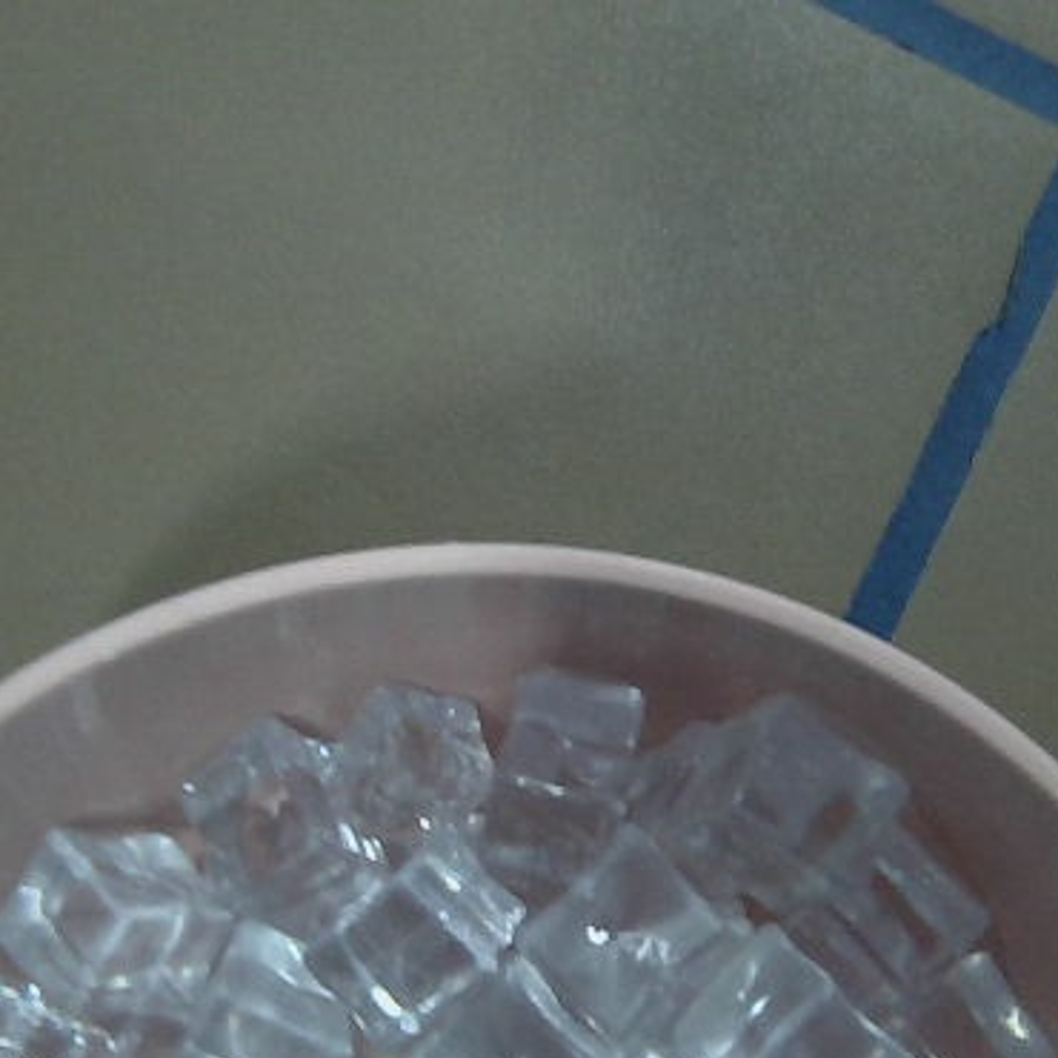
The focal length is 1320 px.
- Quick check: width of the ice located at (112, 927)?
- ~3.0cm
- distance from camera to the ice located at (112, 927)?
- ~19.5cm
